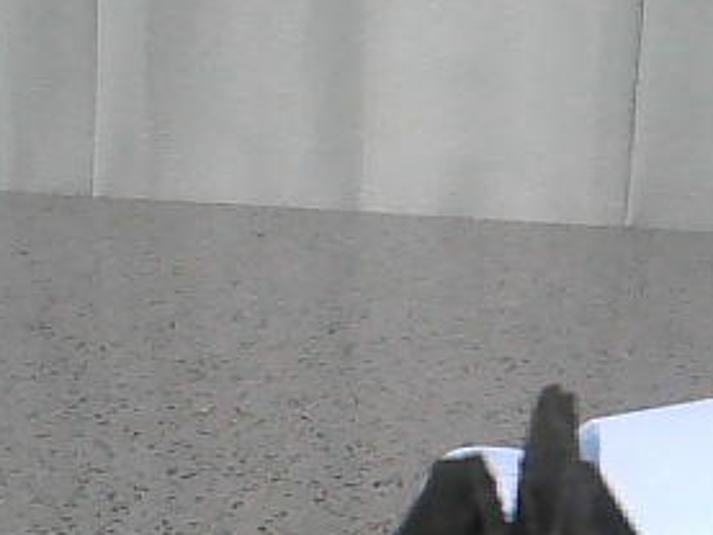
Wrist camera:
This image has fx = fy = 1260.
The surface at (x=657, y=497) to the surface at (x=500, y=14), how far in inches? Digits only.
18.4

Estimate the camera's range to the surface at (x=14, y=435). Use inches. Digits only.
17.5

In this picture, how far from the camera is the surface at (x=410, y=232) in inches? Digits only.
28.6

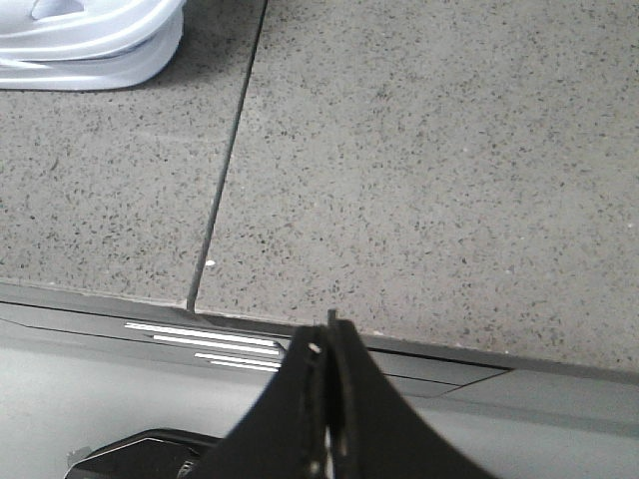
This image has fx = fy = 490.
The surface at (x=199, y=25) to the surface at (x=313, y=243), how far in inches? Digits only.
6.8

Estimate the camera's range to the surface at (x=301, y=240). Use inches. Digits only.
10.4

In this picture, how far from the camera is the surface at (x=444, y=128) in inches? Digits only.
11.2

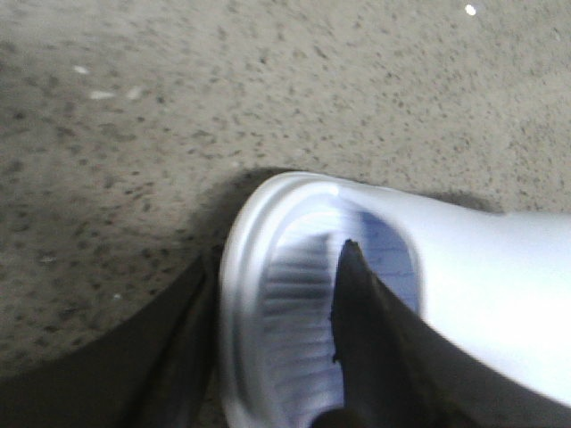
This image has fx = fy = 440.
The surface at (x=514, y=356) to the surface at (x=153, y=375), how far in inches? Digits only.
3.9

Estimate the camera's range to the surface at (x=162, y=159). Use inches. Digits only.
5.0

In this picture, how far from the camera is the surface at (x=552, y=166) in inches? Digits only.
9.2

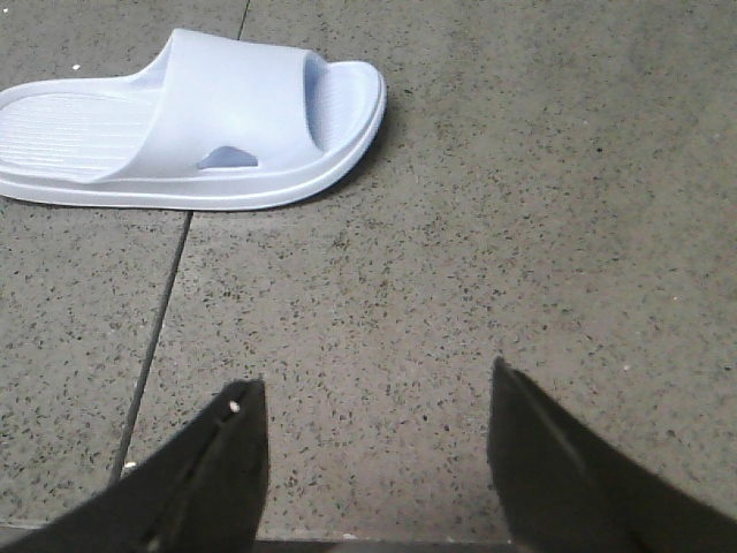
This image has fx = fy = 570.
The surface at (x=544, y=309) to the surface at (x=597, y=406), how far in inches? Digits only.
2.0

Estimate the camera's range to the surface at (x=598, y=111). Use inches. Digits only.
14.2

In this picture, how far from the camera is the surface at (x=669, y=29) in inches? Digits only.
16.2

